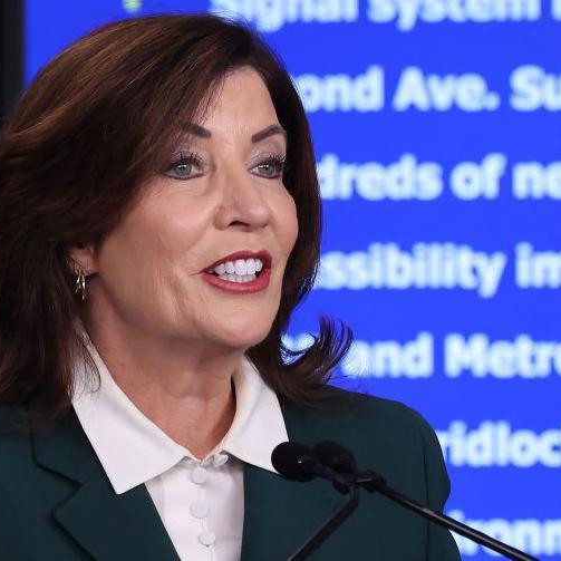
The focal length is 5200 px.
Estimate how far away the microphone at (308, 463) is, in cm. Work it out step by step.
Edges: (271, 452), (354, 471)
Actual span parallel to the image plane ≈ 5.0 cm
Apparent span = √((354 - 271)² + (471 - 452)²) = 85 px
Distance from the camera = focal length · actual span / apparent span = 5200 · 5.0 / 85 = 305.9 cm
